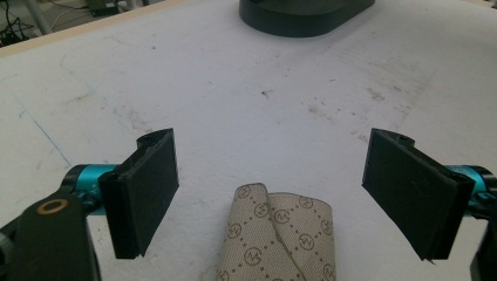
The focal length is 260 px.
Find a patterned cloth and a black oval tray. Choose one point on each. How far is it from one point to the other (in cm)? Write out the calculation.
Patterned cloth: at (281, 238), depth ~ 13.1 cm
Black oval tray: at (305, 18), depth ~ 32.3 cm
Offset across the image ~ 21.4 cm
Depth offset = 32.3 - 13.1 = 19.2 cm
Total distance = sqrt(offset across the image**2 + depth offset**2) = sqrt(21.4**2 + 19.2**2) = 28.8 cm
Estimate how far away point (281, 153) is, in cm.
20.5
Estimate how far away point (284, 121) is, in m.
0.231
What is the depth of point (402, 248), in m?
0.158
